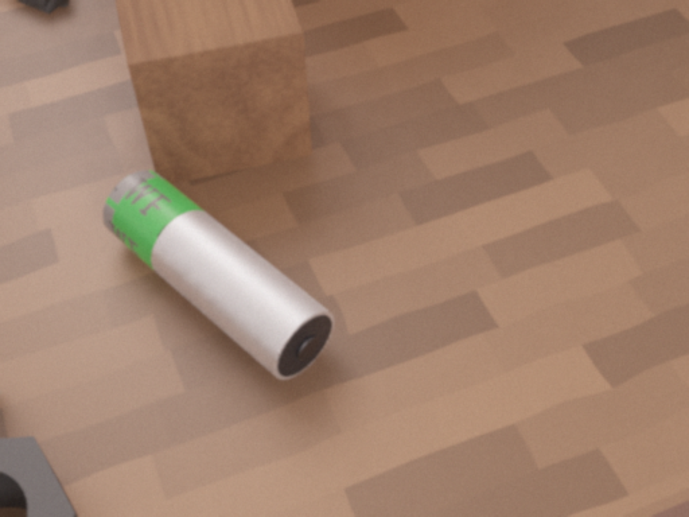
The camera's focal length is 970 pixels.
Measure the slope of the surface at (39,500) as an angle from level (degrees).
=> 0 deg.
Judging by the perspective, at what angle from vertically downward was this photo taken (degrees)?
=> 38 deg.
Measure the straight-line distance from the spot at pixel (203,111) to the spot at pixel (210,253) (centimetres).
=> 4.7cm.
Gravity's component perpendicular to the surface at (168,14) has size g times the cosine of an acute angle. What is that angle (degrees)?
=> 0 deg.
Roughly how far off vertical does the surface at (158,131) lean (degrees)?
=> 0 deg.
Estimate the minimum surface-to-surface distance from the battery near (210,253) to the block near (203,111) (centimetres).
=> 0.8cm.
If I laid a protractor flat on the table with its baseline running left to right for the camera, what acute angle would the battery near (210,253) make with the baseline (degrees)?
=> 45 deg.
